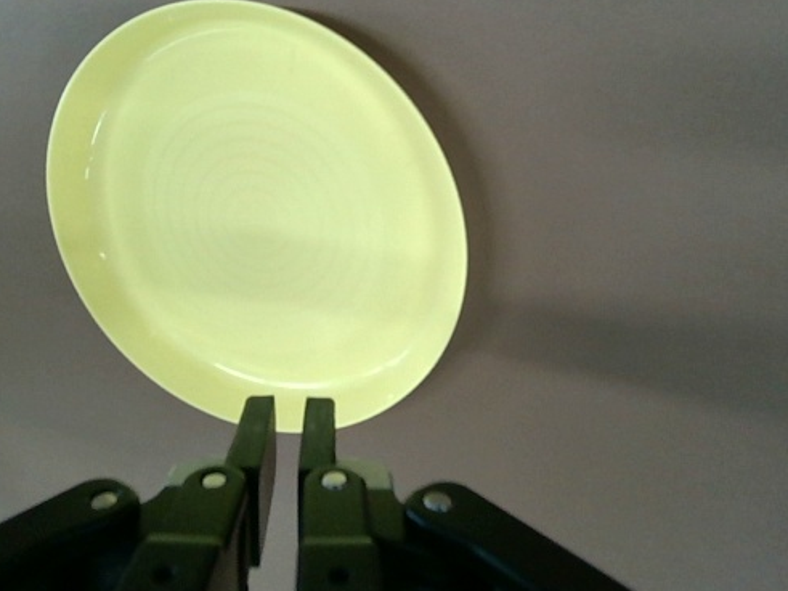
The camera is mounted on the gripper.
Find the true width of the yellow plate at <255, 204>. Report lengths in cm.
18.3 cm.

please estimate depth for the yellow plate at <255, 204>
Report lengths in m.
0.256 m.

